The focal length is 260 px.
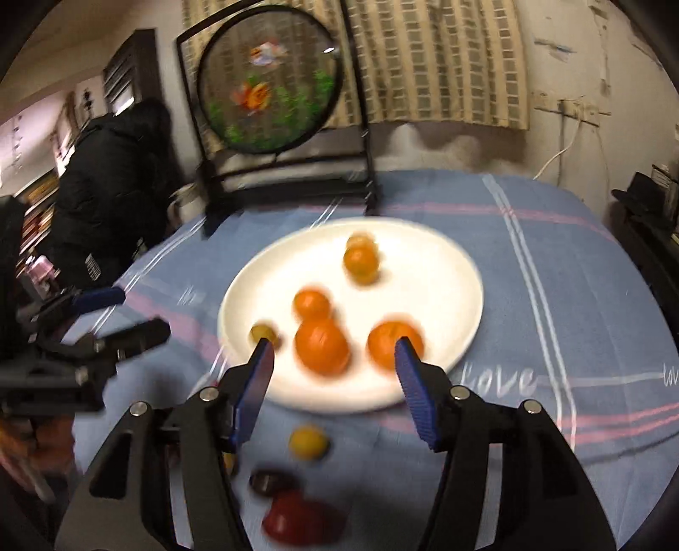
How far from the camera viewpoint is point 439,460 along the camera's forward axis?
0.131 m

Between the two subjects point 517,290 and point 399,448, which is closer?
point 399,448

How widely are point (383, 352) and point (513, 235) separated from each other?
25.8cm

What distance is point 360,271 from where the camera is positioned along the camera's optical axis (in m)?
0.260

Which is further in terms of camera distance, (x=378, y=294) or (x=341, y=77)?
(x=341, y=77)

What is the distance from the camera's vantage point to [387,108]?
810 mm

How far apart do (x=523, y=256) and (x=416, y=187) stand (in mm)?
262

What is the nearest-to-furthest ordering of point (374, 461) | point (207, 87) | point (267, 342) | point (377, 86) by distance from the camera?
point (267, 342) < point (374, 461) < point (207, 87) < point (377, 86)

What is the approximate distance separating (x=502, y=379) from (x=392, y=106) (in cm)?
97.1

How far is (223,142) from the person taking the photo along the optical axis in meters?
0.430

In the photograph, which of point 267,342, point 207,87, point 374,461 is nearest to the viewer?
point 267,342

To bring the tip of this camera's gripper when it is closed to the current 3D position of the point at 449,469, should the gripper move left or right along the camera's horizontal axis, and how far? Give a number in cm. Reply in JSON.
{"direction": "right", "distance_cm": 2.6}

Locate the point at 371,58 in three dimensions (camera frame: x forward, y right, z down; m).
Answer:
(0.661, 0.123, -0.756)

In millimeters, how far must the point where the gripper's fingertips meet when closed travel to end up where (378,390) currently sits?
73

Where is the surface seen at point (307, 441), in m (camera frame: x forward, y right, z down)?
(0.144, -0.018, 0.106)

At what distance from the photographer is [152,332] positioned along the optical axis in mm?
116

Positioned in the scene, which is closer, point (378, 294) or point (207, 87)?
point (378, 294)

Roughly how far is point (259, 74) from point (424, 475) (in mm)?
549

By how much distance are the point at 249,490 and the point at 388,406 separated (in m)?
0.123

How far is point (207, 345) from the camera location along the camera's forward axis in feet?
0.816

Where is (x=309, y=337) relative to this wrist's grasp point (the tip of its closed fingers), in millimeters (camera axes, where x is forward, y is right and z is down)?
(53, -20, 7)

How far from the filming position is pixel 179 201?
0.896 metres

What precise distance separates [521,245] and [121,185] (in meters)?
1.079

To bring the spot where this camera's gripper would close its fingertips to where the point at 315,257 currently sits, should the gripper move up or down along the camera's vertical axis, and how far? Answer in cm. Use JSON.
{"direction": "up", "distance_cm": 6.1}

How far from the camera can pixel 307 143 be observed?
41.15 inches

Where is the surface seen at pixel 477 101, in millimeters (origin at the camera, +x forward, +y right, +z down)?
(596, 447, -557)

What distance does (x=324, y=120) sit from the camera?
1.195 feet
